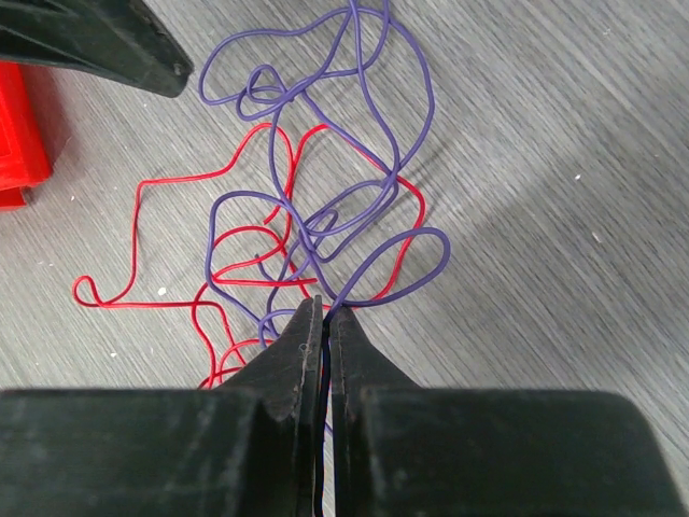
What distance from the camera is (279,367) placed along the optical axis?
0.295ft

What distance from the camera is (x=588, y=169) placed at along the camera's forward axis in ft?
0.53

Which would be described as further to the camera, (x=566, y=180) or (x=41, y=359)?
(x=41, y=359)

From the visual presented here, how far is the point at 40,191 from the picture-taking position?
0.908ft

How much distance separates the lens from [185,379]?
0.836 ft

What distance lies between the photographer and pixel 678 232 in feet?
0.50

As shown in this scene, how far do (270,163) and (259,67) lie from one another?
0.04 metres

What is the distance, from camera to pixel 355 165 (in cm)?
19.3

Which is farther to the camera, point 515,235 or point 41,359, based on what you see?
point 41,359

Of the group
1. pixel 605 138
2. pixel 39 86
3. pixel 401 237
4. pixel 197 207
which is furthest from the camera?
pixel 39 86

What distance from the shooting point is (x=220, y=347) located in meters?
0.24

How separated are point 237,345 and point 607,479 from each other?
0.712ft

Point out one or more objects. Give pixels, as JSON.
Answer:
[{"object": "purple cable", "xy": [431, 102]}, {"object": "red cable", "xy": [140, 305]}]

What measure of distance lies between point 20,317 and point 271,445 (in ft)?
1.10

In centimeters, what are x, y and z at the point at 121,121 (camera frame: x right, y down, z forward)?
(-11.7, -7.2, 24.1)

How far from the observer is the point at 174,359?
25.5cm

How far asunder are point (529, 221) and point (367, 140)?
70 millimetres

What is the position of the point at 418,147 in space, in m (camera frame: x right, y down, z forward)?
(0.028, -0.043, 0.180)
